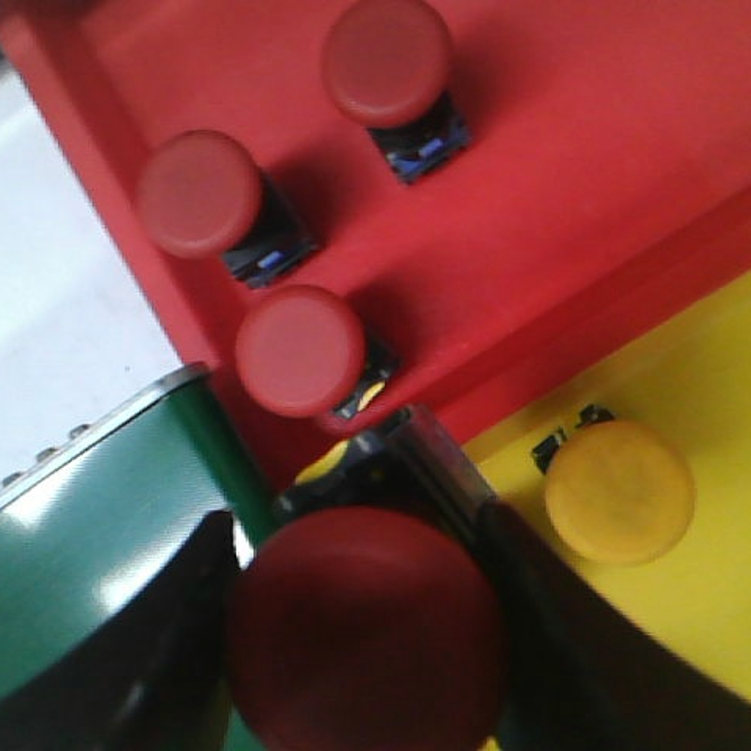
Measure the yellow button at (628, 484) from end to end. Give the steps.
Actual size ≈ 3.8 cm
Endpoints: (568, 545), (669, 444)
Apparent size = √((669 − 568)² + (545 − 444)²) = 143 px
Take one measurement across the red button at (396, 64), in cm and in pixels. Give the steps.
Actual size ≈ 3.7 cm
Endpoints: (323, 64), (449, 64)
Apparent size = 449 − 323 = 126 px
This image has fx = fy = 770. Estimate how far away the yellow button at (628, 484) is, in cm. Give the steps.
Depth = focal length × actual size ÷ apparent size = 770 × 3.8 ÷ 143 = 20.5 cm
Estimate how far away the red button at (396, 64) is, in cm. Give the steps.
Depth = focal length × actual size ÷ apparent size = 770 × 3.7 ÷ 126 = 22.6 cm
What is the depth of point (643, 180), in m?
0.280
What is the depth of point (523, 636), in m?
0.088
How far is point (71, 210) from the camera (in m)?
0.325
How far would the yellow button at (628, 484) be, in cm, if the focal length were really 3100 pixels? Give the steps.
Depth = focal length × actual size ÷ apparent size = 3100 × 3.8 ÷ 143 = 82.4 cm
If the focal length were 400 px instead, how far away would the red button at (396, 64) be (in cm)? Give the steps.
Depth = focal length × actual size ÷ apparent size = 400 × 3.7 ÷ 126 = 11.7 cm
